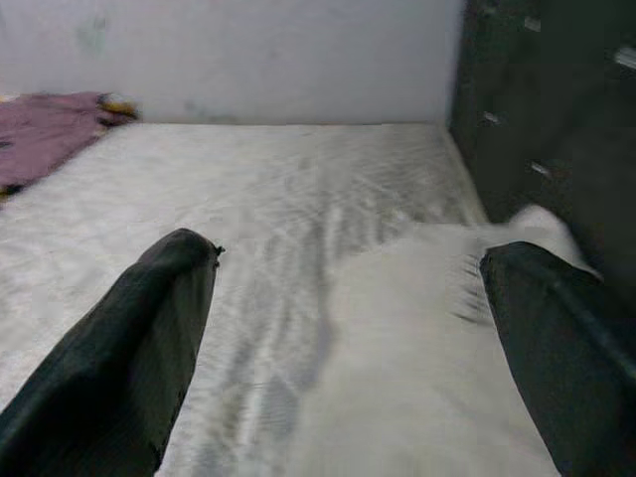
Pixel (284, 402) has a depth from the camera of 51.8cm.
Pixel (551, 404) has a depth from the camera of 7.7cm.
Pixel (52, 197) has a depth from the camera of 98.6cm.
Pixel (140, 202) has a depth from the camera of 94.7cm.
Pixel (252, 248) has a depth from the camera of 78.3cm.
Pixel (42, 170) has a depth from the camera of 109.2cm.
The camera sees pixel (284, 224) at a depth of 84.8cm.
